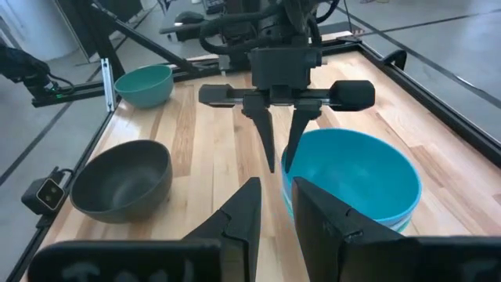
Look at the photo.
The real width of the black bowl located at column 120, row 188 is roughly 146 mm.
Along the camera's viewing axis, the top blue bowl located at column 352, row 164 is 349 mm out.
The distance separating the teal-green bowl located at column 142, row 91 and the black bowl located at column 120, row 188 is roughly 266 mm.
